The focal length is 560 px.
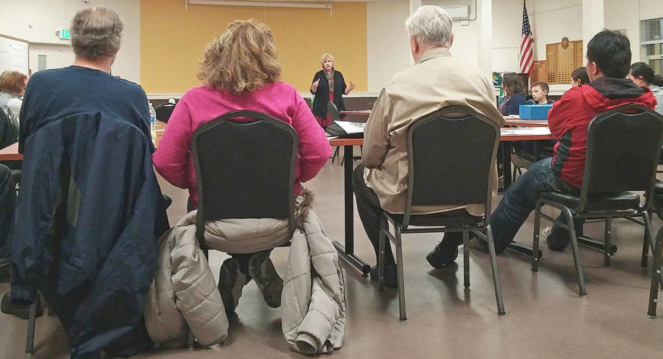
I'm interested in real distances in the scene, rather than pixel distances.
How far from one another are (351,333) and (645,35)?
9589 mm

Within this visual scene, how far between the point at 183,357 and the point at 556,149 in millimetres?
1895

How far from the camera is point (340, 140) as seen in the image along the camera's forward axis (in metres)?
2.58

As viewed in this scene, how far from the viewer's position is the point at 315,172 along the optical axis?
7.08 feet

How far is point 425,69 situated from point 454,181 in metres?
0.45

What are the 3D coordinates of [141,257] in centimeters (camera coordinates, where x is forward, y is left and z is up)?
(184, 62, -25)

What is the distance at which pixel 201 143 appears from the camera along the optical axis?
189 cm

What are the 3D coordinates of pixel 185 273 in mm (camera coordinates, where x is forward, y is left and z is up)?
(1880, 488, -314)

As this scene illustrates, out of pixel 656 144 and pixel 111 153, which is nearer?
pixel 111 153

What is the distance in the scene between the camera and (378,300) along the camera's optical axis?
2.44 meters

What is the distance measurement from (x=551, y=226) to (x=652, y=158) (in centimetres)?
126

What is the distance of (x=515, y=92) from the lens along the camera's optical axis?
18.7 ft

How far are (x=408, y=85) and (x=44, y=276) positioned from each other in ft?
4.72

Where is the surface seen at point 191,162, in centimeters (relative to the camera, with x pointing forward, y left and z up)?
(205, 51, 6)

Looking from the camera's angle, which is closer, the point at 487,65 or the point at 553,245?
the point at 553,245

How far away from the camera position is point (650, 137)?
2.39 m

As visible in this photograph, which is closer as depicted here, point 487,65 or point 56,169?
point 56,169

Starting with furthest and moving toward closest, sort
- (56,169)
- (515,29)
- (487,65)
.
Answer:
(515,29) > (487,65) > (56,169)

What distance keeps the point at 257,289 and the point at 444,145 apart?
1.12 m

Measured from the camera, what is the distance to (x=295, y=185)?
2166mm

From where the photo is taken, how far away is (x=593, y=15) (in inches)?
332

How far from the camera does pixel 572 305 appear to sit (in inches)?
92.0

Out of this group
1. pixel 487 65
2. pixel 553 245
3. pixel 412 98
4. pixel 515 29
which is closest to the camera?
pixel 412 98
